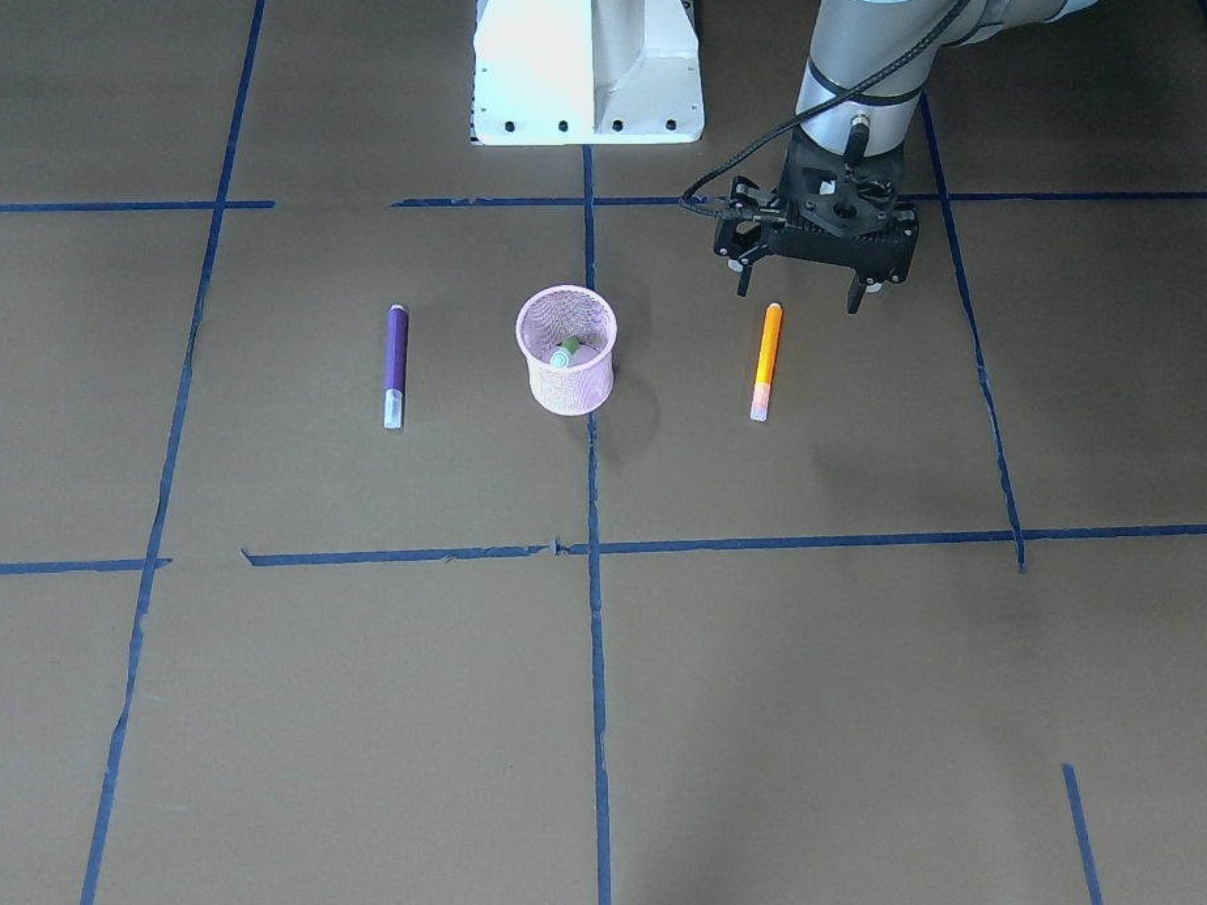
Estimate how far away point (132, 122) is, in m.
1.012
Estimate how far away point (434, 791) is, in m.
0.748
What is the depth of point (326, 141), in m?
1.015
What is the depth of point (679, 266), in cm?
96.8
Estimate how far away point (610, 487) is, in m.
0.861
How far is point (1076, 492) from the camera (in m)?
0.881
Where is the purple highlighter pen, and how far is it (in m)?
(396, 349), 0.901 m
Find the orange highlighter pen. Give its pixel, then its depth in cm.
(772, 335), 92.7 cm
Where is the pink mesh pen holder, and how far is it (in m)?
(568, 332), 0.901 m
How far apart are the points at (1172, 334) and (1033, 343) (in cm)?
15.5
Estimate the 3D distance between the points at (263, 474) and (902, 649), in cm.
61.2
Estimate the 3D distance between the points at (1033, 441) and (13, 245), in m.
1.068
